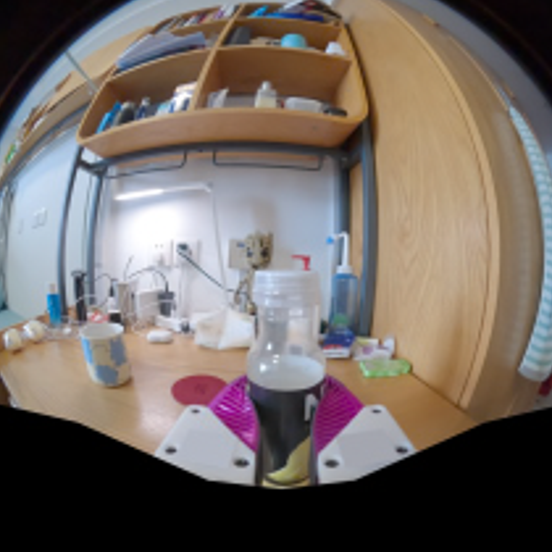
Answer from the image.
Prompt: Please report the distance between the lens and the blue-grey mug.
Response: Approx. 24.5 centimetres

Prompt: Measured from the camera, is the spot at (x=106, y=287) farther than the spot at (x=253, y=324)? (Y/N)
Response: Y

Prompt: How far is the spot at (x=361, y=182) from me, looking through this camera?
Response: Approx. 56.7 centimetres

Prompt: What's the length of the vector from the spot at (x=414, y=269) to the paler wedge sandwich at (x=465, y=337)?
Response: I can't spot any paler wedge sandwich.

